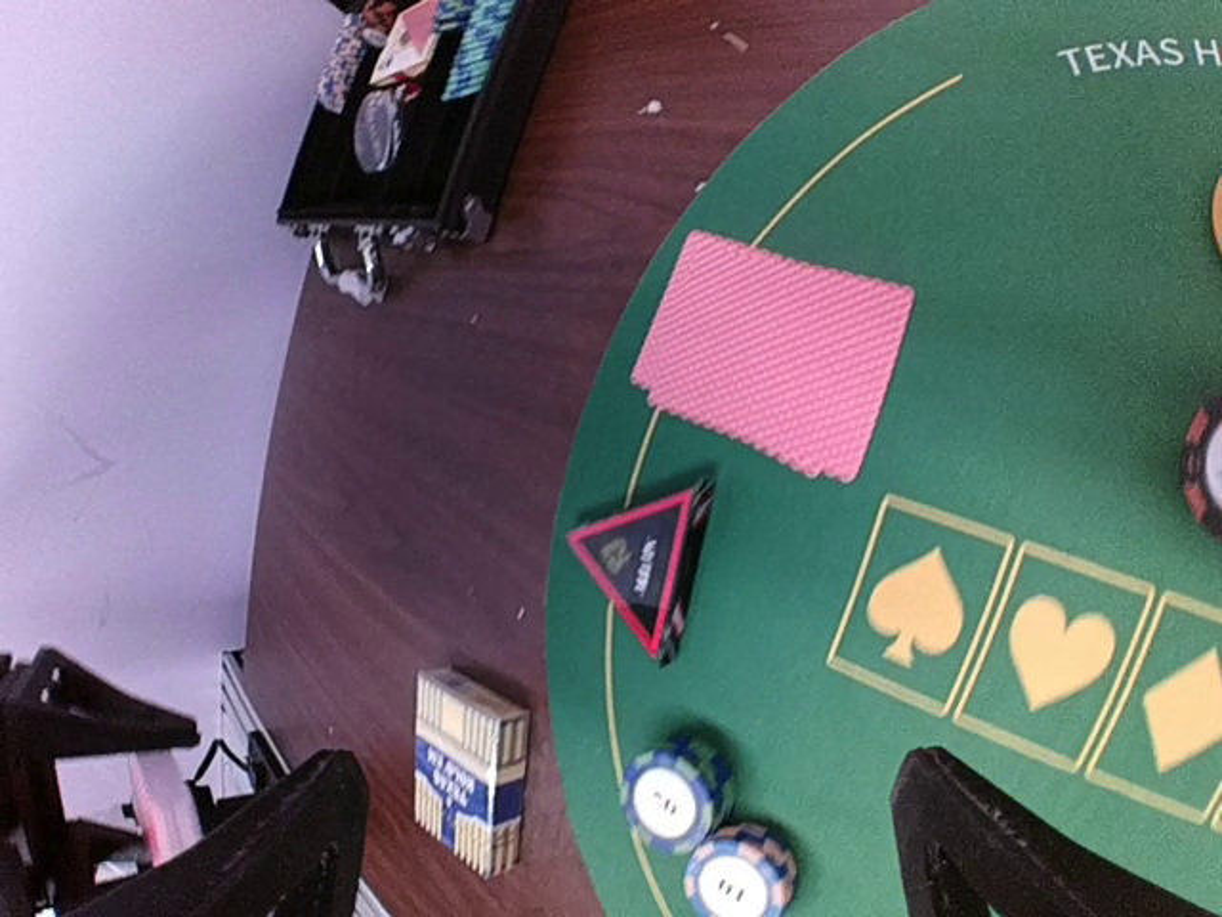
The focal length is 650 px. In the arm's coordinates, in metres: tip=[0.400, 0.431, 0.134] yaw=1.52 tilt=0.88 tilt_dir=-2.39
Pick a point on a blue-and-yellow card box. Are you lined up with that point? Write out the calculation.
Blue-and-yellow card box: at (472, 734)
Where the gripper would land if lowered vertically: (888, 671)
Error right in the picture ~ -0.183 m
Error up in the picture ~ -0.045 m
Picture right, in the arm's axes = (cos(yaw), sin(yaw)) = (cos(1.52), sin(1.52)) = (0.051, 0.999)
Picture up, in the arm's axes = (-sin(yaw), cos(yaw)) = (-0.999, 0.051)
Move = error right * picture right + error up * picture up = -0.183 * (0.051, 0.999) + (-0.045) * (-0.999, 0.051) = (0.036, -0.185) m
New position = tip + move = (0.400, 0.431) + (0.036, -0.185) = (0.436, 0.246) m
Length of the move = sqrt(0.036**2 + (-0.185)**2) = 0.188 m
Lined up (within 0.02 m)? 0.188 >= 0.02, so no
